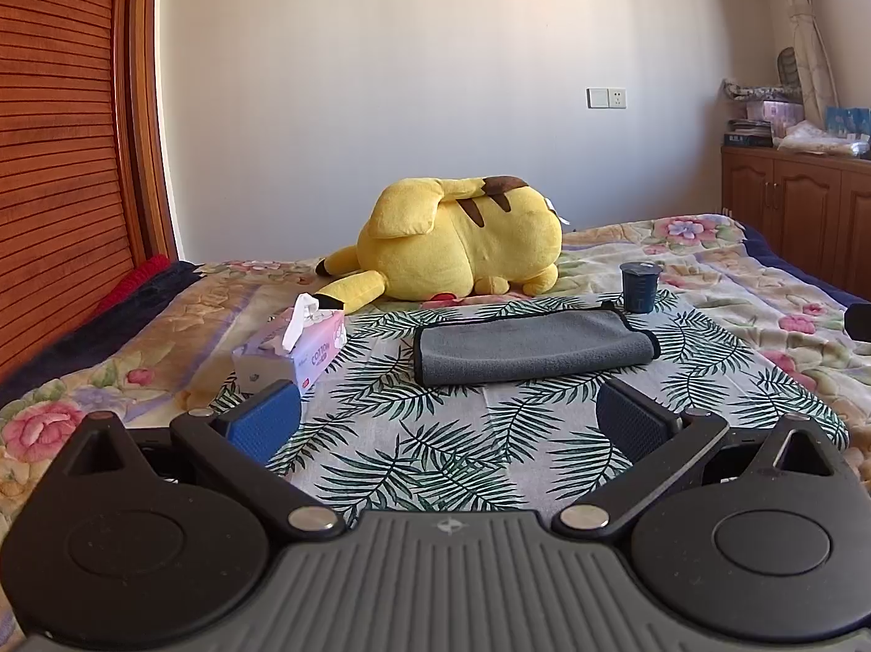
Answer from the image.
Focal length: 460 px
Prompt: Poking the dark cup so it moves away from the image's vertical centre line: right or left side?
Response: Left.

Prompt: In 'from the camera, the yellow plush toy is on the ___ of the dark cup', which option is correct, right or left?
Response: Left.

